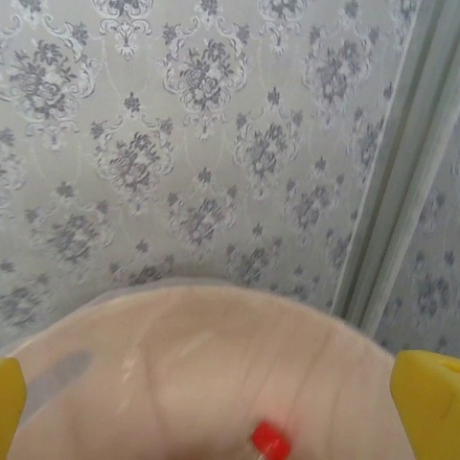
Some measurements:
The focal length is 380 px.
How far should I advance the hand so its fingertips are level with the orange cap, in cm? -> 12 cm
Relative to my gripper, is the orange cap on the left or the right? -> right
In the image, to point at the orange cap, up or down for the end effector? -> down
